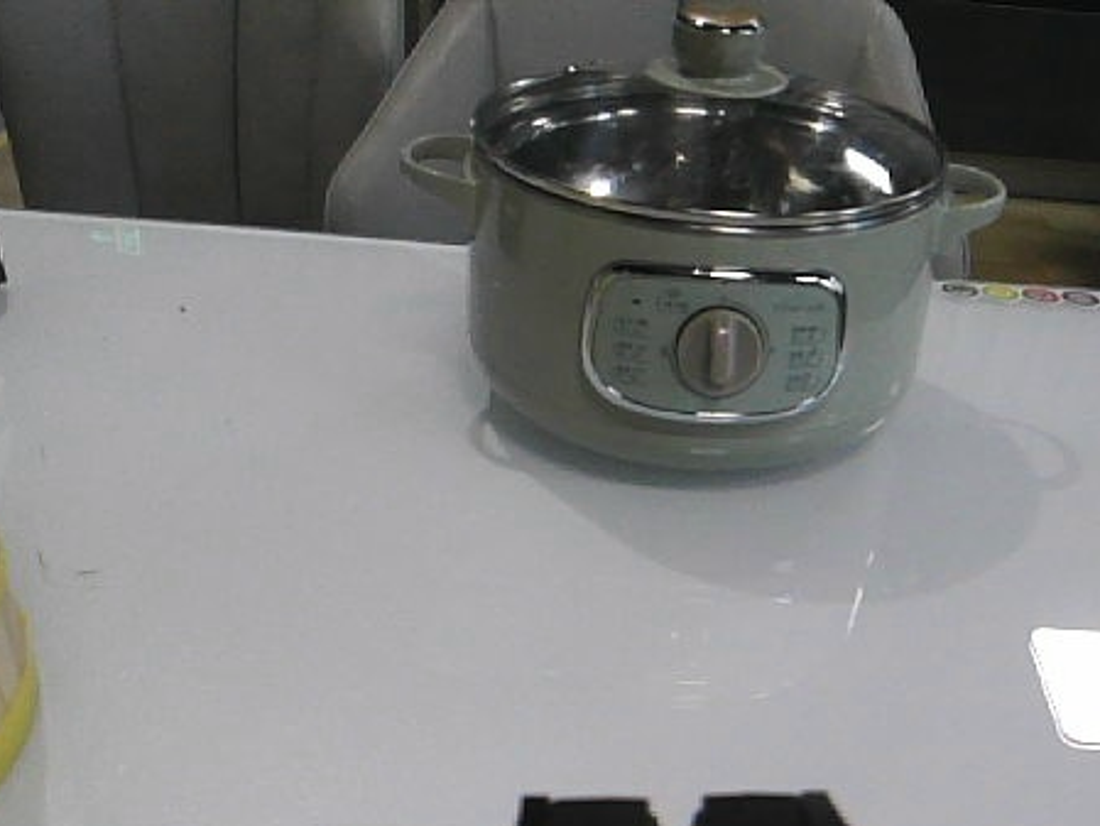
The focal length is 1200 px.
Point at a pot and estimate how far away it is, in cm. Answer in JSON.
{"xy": [711, 231], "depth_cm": 51.8}
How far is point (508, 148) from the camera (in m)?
0.581
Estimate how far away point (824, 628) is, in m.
0.518
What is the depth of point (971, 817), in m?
0.432
